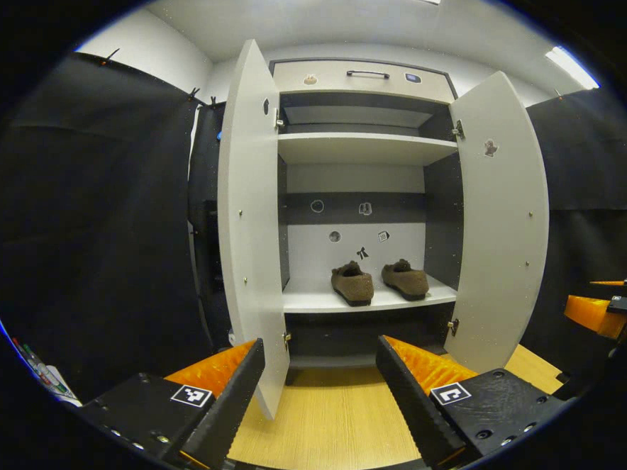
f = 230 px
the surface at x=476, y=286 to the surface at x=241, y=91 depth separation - 0.195 metres
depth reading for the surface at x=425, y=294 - 0.506 metres
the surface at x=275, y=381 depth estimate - 0.357 metres
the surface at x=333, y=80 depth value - 0.442 metres
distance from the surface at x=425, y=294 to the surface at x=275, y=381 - 0.421 metres
